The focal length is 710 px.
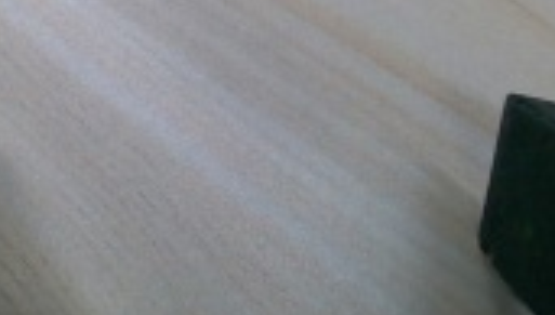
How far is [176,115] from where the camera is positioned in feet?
0.362

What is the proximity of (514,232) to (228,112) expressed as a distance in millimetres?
44

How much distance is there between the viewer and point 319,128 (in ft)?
0.375

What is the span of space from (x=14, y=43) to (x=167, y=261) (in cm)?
4.4

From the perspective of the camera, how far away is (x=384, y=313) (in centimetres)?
10.5

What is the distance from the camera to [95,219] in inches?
4.01

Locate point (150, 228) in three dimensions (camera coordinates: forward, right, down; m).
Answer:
(0.103, -0.018, 0.010)

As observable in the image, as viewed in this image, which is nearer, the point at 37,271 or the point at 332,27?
the point at 37,271

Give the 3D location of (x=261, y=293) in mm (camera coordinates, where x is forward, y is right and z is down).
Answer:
(103, -3, 19)

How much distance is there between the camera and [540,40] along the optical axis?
0.128 metres

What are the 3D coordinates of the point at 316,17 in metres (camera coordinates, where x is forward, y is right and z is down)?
(0.122, 0.006, -0.024)

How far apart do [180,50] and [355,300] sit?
0.152 ft

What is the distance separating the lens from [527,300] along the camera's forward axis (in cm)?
9.5

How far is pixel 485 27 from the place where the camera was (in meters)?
0.127

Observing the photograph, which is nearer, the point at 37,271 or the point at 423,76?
the point at 37,271

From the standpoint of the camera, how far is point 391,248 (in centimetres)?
10.9

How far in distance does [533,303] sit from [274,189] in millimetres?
37

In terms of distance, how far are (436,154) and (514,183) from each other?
27mm

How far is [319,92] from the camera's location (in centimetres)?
11.7
